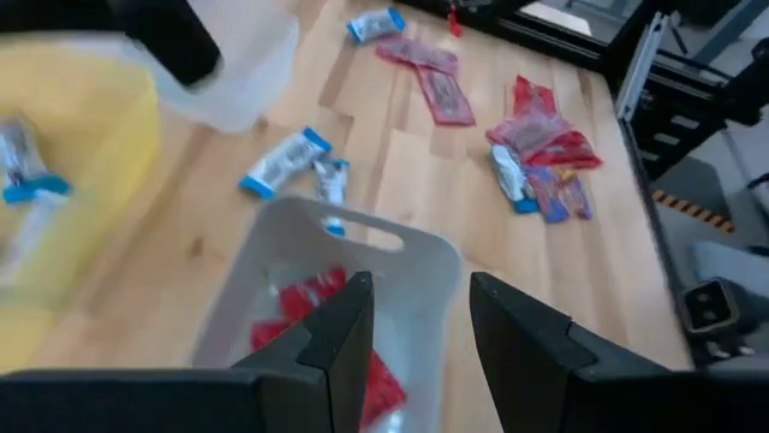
Q1. How far sideways must you move the gripper to be aligned with the shallow yellow plastic bin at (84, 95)? Measure in meters.
A1. left by 0.261 metres

Q2. To aim at the shallow yellow plastic bin, must I shift up or down in what my camera sees?
A2. up

Q3. Distance from the jaw tips to the shallow yellow plastic bin along the approach axis? Measure in meters.
A3. 0.237 metres

